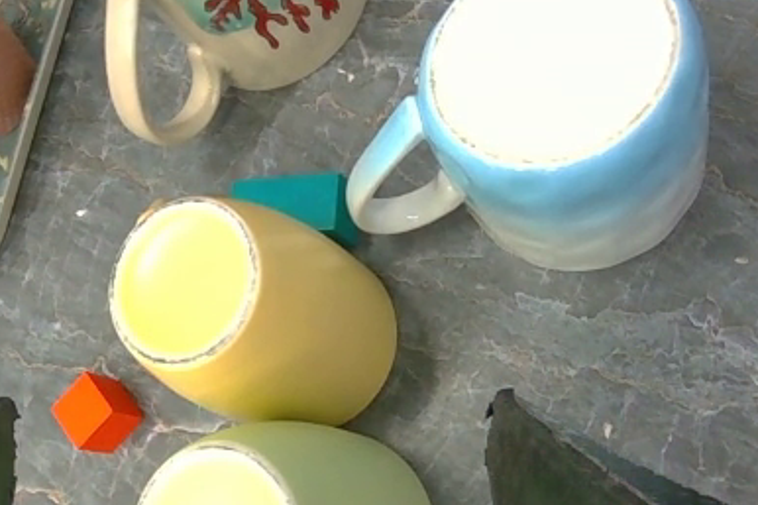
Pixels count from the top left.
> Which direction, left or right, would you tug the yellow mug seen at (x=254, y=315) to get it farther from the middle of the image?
left
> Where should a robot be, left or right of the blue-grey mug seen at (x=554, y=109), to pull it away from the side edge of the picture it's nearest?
left
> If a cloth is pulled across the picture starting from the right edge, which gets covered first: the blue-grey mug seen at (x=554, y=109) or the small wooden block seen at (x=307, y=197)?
the blue-grey mug
